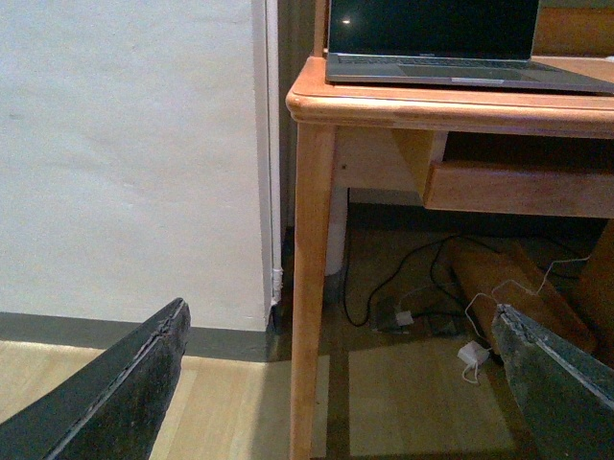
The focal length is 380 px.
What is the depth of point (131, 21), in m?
0.587
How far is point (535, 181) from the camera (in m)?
0.369
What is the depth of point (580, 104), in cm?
34.8
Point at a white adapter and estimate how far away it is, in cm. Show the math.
Pixel: (472, 354)
Edge pixels: (464, 346), (482, 362)
Span in the image = √((482 - 464)² + (362 - 346)²) = 24 px
Actual span ≈ 6.0 cm
Distance from the camera = focal length · actual span / span in the image = 380 · 6.0 / 24 = 95.0 cm
